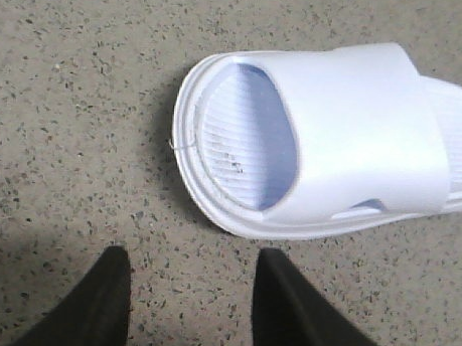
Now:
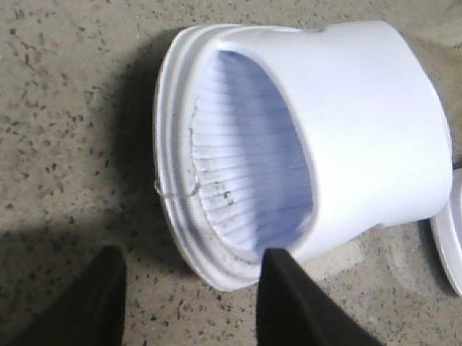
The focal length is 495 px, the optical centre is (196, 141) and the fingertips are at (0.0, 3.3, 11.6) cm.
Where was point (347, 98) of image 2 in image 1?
[340, 98]
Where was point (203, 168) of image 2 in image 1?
[214, 140]
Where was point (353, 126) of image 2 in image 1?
[343, 119]
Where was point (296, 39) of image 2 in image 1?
[304, 56]
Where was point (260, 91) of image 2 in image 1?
[267, 92]
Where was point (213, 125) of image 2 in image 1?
[227, 115]
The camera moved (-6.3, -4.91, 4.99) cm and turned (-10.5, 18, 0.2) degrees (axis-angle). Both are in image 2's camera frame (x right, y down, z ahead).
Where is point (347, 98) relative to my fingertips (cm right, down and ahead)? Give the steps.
Same point in image 1: (340, 98)
Lens distortion: small
Corrected for the turn = (340, 98) rotated by (10.5, -18, -0.2) degrees = (182, 7)
Parallax in x = 182 − 347 = -165 px
Pixels from centre = 182 − 196 = -14 px
Depth = (focal length × move right − pixels from centre × move ahead) / parallax = (495 × (-6.3) − (-14) × 4.99) / (-165) = (-3118.5 − (-69.86)) / (-165) = -3048.64 / (-165) = 18.5 cm
Right of the camera = (x − centre x) × depth / focal length = (347 − 196) × 18.5 / 495 = 5.6 cm
Down from the camera = (y − centre y) × depth / focal length = (98 − 141) × 18.5 / 495 = -1.6 cm
Offset = (right, down, depth) − fingertips = (5.6, -1.6, 18.5) − (0.0, 3.3, 11.6) = (5.6, -4.9, 6.9) cm
If I closed now, would that point be between the fingertips? no
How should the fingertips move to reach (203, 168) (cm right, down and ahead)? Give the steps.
Same point in image 1: (214, 140)
Lens distortion: small
Corrected for the turn = (214, 140) rotated by (10.5, -18, -0.2) degrees = (53, 46)
Parallax in x = 53 − 203 = -150 px
Pixels from centre = 53 − 196 = -143 px
Depth = (focal length × move right − pixels from centre × move ahead) / parallax = (495 × (-6.3) − (-143) × 4.99) / (-150) = (-3118.5 − (-713.57)) / (-150) = -2404.93 / (-150) = 16.0 cm
Right of the camera = (x − centre x) × depth / focal length = (203 − 196) × 16.0 / 495 = 0.2 cm
Down from the camera = (y − centre y) × depth / focal length = (168 − 141) × 16.0 / 495 = 0.9 cm
Offset = (right, down, depth) − fingertips = (0.2, 0.9, 16.0) − (0.0, 3.3, 11.6) = (0.2, -2.4, 4.4) cm
If I closed now, would that point be between the fingertips? no
